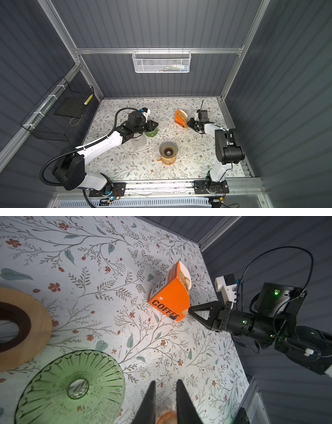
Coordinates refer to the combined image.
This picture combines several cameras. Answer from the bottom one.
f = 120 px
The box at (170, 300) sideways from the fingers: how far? right 1.5 cm
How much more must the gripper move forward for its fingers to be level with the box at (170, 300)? 21.9 cm
